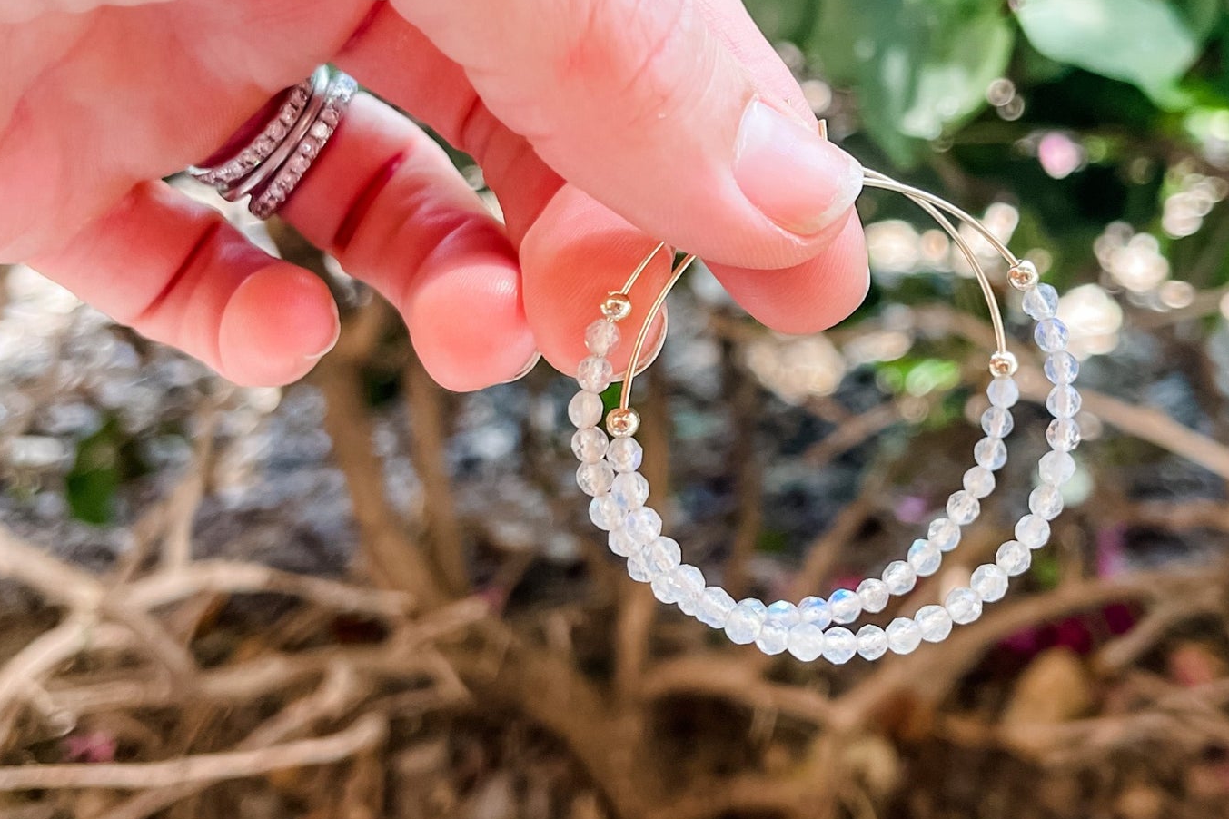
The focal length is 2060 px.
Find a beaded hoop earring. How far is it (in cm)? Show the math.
Location: (903, 573)
Endpoints: (592, 517), (1080, 439)
Size in pixels = sqrt((1080 - 592)^2 + (517 - 439)^2) = 494 px
True size: about 4.5 cm
Depth = focal length * true size / size in pixels = 2060 * 4.5 / 494 = 18.8 cm
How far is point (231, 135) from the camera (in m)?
0.20
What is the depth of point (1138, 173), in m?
0.27
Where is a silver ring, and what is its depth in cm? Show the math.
Location: (282, 143)
Endpoints: (230, 200), (350, 74)
Size in pixels = sqrt((350 - 230)^2 + (200 - 74)^2) = 174 px
True size: about 1.7 cm
Depth = focal length * true size / size in pixels = 2060 * 1.7 / 174 = 20.1 cm
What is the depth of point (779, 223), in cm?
17.0
